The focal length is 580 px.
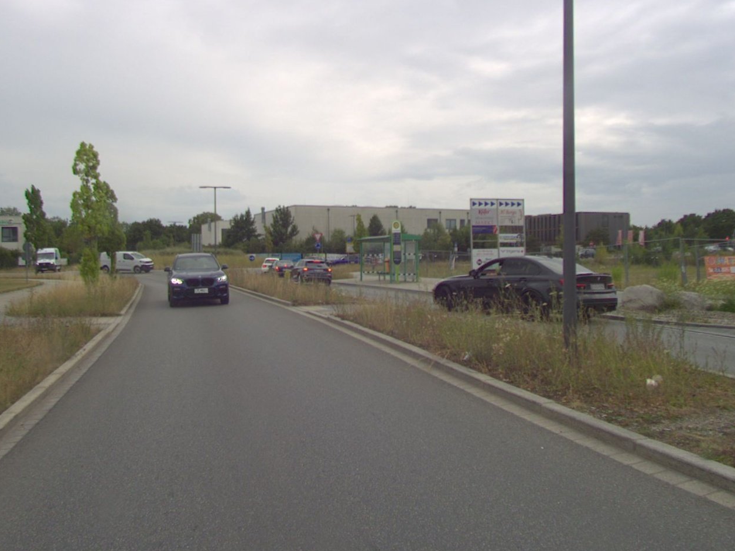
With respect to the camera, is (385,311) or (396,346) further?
(385,311)

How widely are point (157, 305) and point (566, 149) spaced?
1662cm

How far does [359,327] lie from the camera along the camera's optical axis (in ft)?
36.0

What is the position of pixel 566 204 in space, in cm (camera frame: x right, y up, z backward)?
(225, 79, -688)

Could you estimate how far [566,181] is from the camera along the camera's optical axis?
6892 mm

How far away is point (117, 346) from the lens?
998cm

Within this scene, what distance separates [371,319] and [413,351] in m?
3.15

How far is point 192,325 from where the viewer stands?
12957mm

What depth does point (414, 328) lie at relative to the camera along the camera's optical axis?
9861 millimetres

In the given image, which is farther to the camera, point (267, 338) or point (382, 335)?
point (267, 338)

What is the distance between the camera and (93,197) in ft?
72.2

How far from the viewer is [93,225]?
21.9 meters

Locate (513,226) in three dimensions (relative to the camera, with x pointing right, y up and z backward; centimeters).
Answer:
(521, 172, -2164)

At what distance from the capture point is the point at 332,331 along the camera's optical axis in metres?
11.3

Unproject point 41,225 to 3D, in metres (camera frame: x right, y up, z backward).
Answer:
(-27.62, 4.05, -47.25)

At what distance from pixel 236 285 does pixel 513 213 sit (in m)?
14.5

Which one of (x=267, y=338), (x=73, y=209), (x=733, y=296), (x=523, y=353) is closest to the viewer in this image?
(x=523, y=353)

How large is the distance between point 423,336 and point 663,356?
135 inches

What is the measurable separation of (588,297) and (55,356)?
985cm

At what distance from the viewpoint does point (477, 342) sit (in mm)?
8173

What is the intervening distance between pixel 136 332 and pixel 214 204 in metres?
35.4

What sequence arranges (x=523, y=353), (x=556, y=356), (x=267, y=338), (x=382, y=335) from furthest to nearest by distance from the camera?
1. (x=267, y=338)
2. (x=382, y=335)
3. (x=523, y=353)
4. (x=556, y=356)

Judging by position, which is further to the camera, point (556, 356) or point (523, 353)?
point (523, 353)
